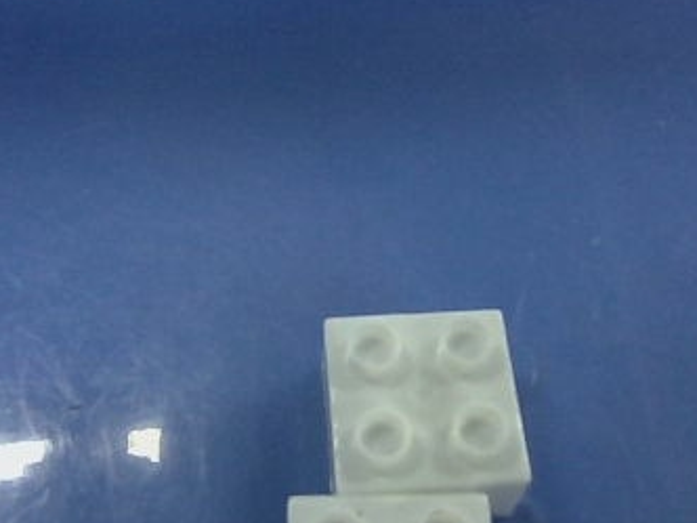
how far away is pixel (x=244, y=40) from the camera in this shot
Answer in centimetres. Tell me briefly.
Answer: The z-distance from the camera to pixel (x=244, y=40) is 23.6 centimetres.
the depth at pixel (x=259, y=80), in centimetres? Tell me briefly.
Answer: The z-distance from the camera to pixel (x=259, y=80) is 22.9 centimetres.
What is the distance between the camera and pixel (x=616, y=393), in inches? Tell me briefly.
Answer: The distance from the camera to pixel (x=616, y=393) is 7.5 inches.
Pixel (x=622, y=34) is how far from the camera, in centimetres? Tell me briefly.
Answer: The distance between the lens and pixel (x=622, y=34) is 24.2 centimetres.
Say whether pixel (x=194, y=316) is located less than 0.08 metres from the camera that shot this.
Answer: no
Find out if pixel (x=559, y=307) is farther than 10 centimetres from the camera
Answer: yes
